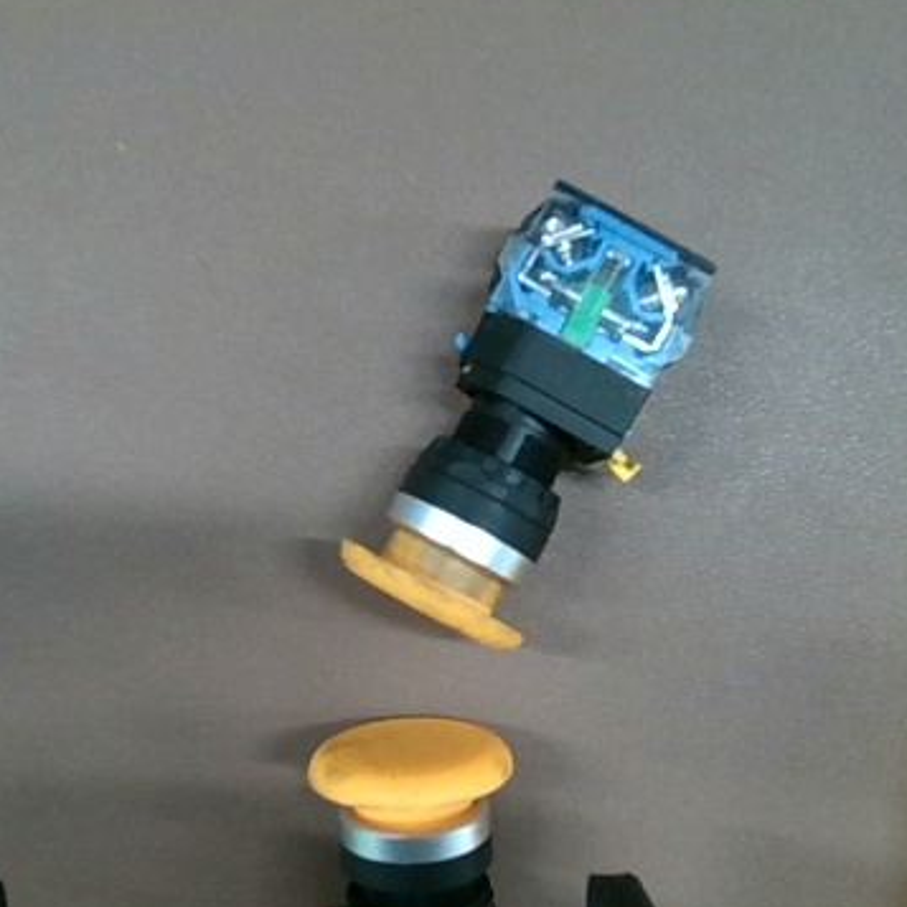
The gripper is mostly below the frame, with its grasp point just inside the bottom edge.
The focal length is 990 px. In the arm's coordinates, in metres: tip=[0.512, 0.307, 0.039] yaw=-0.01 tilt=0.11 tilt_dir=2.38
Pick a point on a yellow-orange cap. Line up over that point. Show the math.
Yellow-orange cap: at (412, 776)
Going straight down, the gripper lands at: (329, 813)
Gap right in the image ≈ 0.018 m
Gap up in the image ≈ 0.016 m
Image right, in the arm's axes = (cos(yaw), sin(yaw)) = (cos(-0.01), sin(-0.01)) = (1.000, -0.010)
Image up, in the arm's axes = (-sin(yaw), cos(yaw)) = (0.010, 1.000)
Move = gap right × image right + gap up × image up = 0.018 × (1.000, -0.010) + 0.016 × (0.010, 1.000) = (0.018, 0.016) m
New position = tip + move = (0.512, 0.307) + (0.018, 0.016) = (0.530, 0.323) m
Distance to move = √(0.018² + 0.016²) = 0.024 m
Already lined up (within 0.02 m)? 0.024 ≥ 0.02, so no
